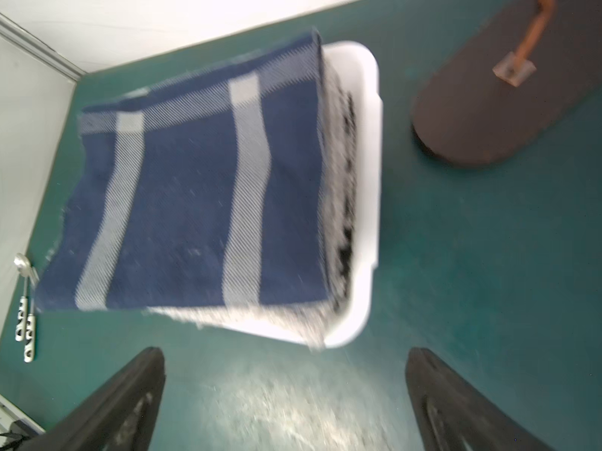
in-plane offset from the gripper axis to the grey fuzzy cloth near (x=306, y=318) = right: 0.8 in, then down: 2.5 in
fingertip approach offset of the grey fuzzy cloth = 3.3 in
